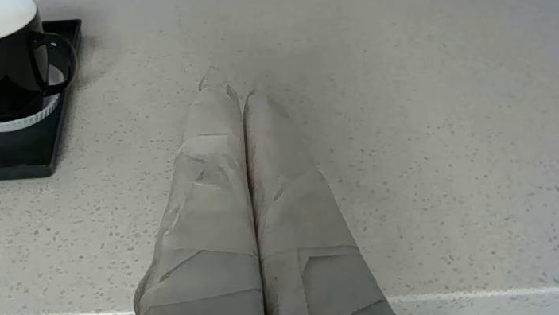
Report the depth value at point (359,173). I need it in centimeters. ~41.8cm.
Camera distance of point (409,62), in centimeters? ~53.1cm.
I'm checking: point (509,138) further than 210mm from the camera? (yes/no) Yes.
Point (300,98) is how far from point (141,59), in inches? ~6.5in.
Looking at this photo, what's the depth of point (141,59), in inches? ~19.7in.
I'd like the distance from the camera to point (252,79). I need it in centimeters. ~49.2cm.
